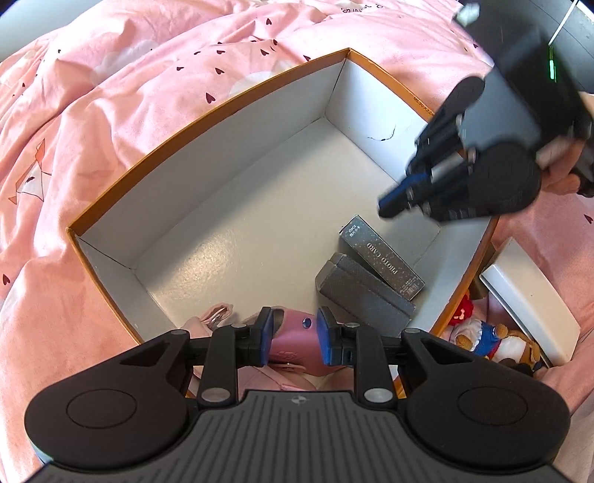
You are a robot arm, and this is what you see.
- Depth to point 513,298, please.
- Depth: 21.8 cm.
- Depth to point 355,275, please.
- Depth: 20.6 cm.
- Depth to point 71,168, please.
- Depth: 22.8 cm.
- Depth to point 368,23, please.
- Depth: 30.0 cm.
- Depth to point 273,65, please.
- Depth: 32.3 cm.
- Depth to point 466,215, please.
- Depth: 14.6 cm.
